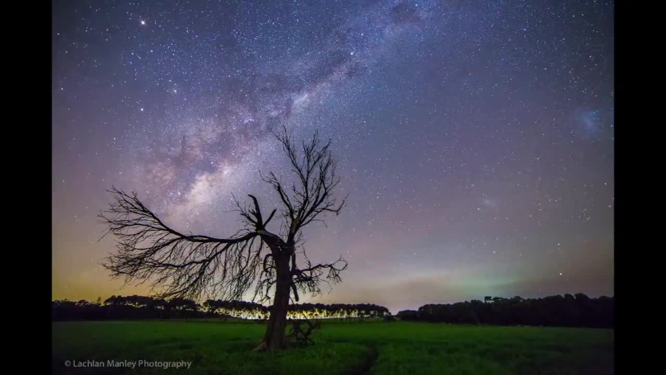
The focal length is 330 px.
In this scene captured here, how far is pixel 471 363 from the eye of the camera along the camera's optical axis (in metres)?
11.3

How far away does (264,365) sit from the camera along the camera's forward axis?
35.0ft

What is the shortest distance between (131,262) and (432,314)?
107 feet

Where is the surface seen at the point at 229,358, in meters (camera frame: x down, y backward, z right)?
(5.83, -11.30, -3.54)

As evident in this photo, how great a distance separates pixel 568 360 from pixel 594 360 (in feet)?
3.44

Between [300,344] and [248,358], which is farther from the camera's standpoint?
[300,344]

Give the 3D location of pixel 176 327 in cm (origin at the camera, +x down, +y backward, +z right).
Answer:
(1189, -2806, -1326)

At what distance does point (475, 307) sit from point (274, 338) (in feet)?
70.1

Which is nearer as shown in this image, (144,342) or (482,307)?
(144,342)

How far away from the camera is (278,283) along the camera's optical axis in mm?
13836

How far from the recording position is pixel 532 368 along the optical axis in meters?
11.3

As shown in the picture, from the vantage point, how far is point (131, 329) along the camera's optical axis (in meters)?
24.8

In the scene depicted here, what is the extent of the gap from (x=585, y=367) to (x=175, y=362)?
1369 centimetres

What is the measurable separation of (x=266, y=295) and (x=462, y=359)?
7.58m

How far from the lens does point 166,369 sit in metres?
9.90

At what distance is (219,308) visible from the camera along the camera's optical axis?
13.4 m

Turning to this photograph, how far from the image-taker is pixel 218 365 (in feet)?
34.4

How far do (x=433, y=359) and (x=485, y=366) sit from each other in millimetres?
1831

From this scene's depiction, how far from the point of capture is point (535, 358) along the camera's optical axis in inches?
508

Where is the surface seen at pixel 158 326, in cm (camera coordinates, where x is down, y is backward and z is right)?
(1226, -2914, -1533)

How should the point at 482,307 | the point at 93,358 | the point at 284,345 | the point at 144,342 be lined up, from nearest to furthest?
the point at 93,358
the point at 284,345
the point at 144,342
the point at 482,307

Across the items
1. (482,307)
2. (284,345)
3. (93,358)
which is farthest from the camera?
(482,307)
